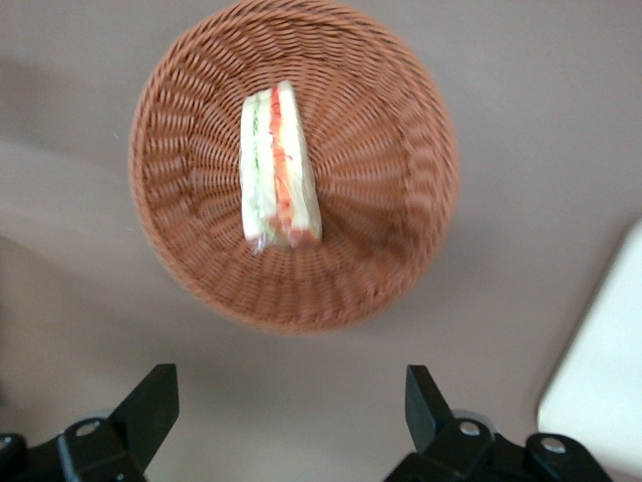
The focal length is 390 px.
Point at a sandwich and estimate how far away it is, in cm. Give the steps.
Pixel: (279, 166)
Edges: (240, 173), (309, 160)
Apparent span = sqrt((309 - 240)**2 + (173 - 160)**2) = 70 px
Physical span ~ 5.6 cm
Distance = focal length * physical span / apparent span = 390 * 5.6 / 70 = 31.2 cm
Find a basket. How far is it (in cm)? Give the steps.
Pixel: (381, 201)
Edges: (129, 166), (456, 166)
Apparent span = 456 - 129 = 327 px
Physical span ~ 29.2 cm
Distance = focal length * physical span / apparent span = 390 * 29.2 / 327 = 34.8 cm
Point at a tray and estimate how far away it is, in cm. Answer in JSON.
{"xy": [603, 382], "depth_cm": 41.2}
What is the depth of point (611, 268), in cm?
38.3
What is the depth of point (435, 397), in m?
0.12
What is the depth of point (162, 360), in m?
0.48
